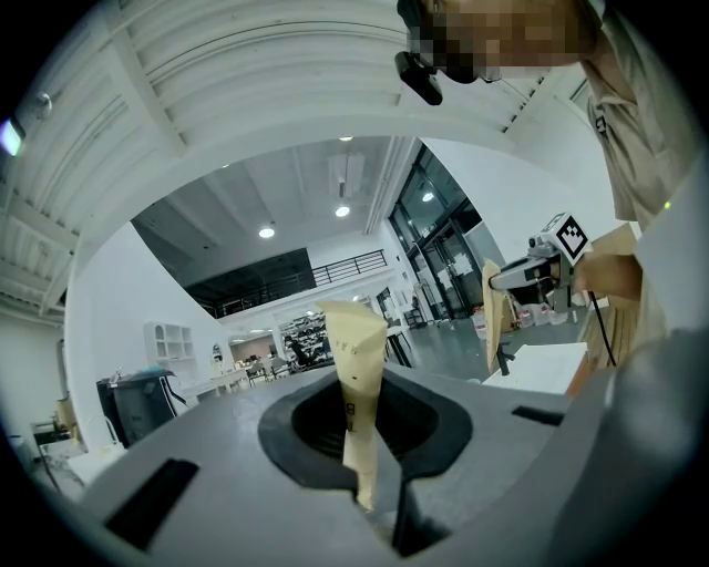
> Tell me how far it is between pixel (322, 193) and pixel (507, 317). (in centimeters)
677.4cm
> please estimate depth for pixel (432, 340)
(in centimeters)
366.5cm
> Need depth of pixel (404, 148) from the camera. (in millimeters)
3812mm
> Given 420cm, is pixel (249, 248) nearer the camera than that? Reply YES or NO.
NO
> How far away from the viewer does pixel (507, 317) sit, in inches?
81.7in
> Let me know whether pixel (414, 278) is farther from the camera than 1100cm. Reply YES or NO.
NO
